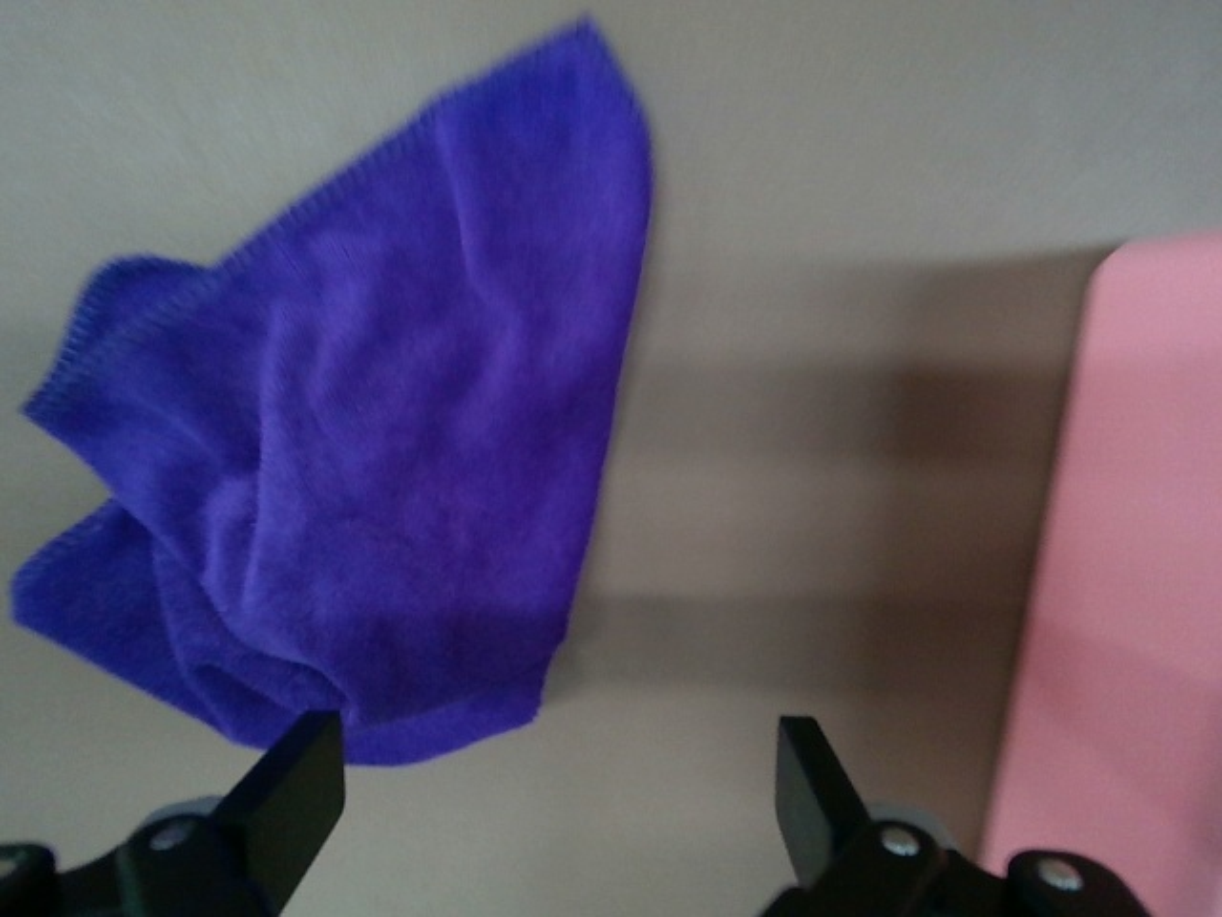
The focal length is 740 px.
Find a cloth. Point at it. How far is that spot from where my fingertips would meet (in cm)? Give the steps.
Where the fingertips would meet: pixel (567, 730), depth: about 16.4 cm
Cloth: pixel (384, 461), depth: about 20.8 cm
Forward = object depth - fingertip depth = 20.8 - 16.4 = 4.4 cm
Right of the fingertips: about -5.4 cm
Down from the fingertips: about -6.0 cm
Total distance = sqrt(forward^2 + right^2 + down^2) = sqrt(4.4^2 + (-5.4)^2 + (-6.0)^2) = 9.2 cm
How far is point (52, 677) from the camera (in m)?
0.252
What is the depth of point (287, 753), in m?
0.130
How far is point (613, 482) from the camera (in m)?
0.235
